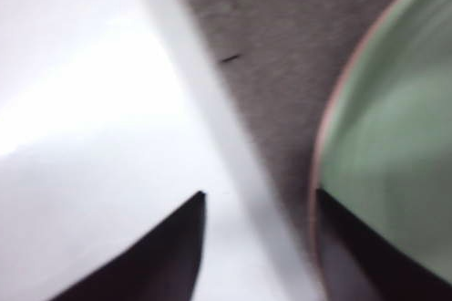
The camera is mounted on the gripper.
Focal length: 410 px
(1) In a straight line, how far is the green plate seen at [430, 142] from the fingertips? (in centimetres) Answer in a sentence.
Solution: The distance from the fingertips to the green plate is 8.2 centimetres.
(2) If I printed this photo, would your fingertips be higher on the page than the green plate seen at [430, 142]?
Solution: No.
